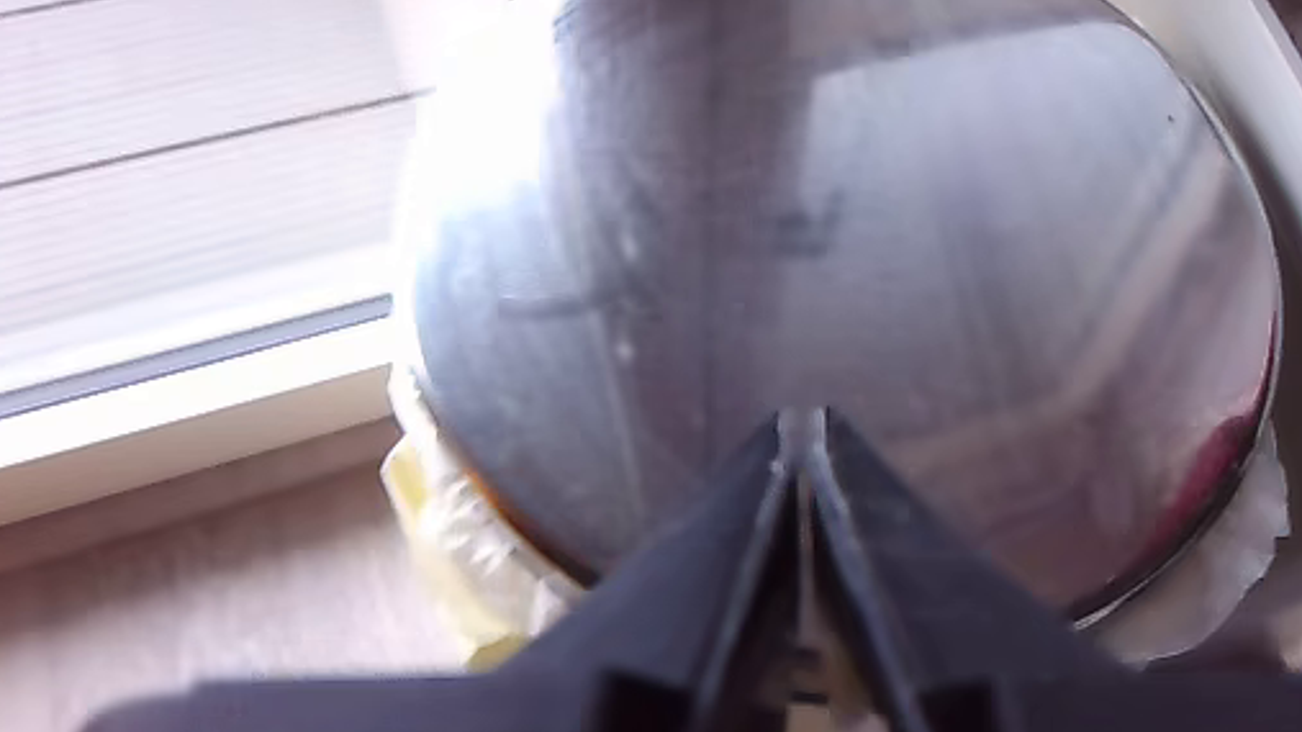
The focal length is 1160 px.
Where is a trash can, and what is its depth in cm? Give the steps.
Position in the image: (825, 260)
Edge pixels: (398, 267), (1278, 284)
Span in pixels = sqrt((1278 - 398)^2 + (284 - 267)^2) = 880 px
True span ≈ 28.6 cm
Depth = focal length * true span / span in pixels = 1160 * 28.6 / 880 = 37.7 cm
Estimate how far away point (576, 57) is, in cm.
41.7
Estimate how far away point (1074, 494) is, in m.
0.337
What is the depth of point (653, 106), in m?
0.408
